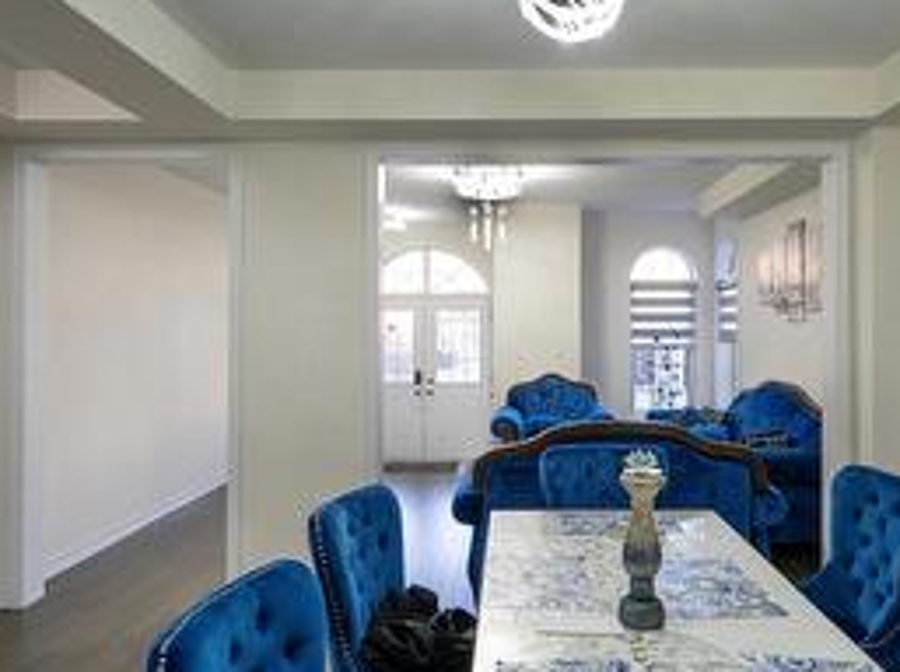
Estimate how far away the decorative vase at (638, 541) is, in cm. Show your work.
Opposite edges: (641, 450), (641, 632)
Actual size ≈ 39.3 cm
Size in pixels = 632 - 450 = 182 px
Focal length ≈ 720 px
Distance = focal length * actual size / size in pixels = 720 * 39.3 / 182 = 155.5 cm
